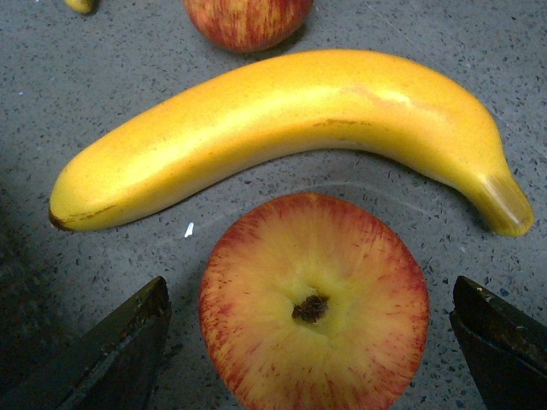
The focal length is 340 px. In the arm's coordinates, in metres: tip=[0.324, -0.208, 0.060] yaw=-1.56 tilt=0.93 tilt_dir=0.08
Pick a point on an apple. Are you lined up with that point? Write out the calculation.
Apple: at (314, 299)
Going straight down, the gripper lands at: (302, 281)
Offset right in the picture ≈ 0.002 m
Offset up in the picture ≈ -0.007 m
Picture right, in the arm's axes = (cos(yaw), sin(yaw)) = (cos(-1.56), sin(-1.56)) = (0.011, -1.000)
Picture up, in the arm's axes = (-sin(yaw), cos(yaw)) = (1.000, 0.011)
Move = offset right × picture right + offset up × picture up = 0.002 × (0.011, -1.000) + (-0.007) × (1.000, 0.011) = (-0.007, -0.002) m
Target = tip + move = (0.324, -0.208) + (-0.007, -0.002) = (0.317, -0.210) m
Distance to move = √((-0.007)² + (-0.002)²) = 0.007 m
Lined up (within 0.02 m)? 0.007 < 0.02, so yes
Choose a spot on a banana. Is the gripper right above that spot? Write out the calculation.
Banana: at (379, 102)
Going straight down, the gripper lands at: (302, 281)
Offset right in the picture ≈ 0.030 m
Offset up in the picture ≈ 0.067 m
Picture right, in the arm's axes = (cos(yaw), sin(yaw)) = (cos(-1.56), sin(-1.56)) = (0.011, -1.000)
Picture up, in the arm's axes = (-sin(yaw), cos(yaw)) = (1.000, 0.011)
Move = offset right × picture right + offset up × picture up = 0.030 × (0.011, -1.000) + 0.067 × (1.000, 0.011) = (0.067, -0.029) m
Target = tip + move = (0.324, -0.208) + (0.067, -0.029) = (0.391, -0.237) m
Distance to move = √(0.067² + (-0.029)²) = 0.073 m
Lined up (within 0.02 m)? 0.073 ≥ 0.02, so no
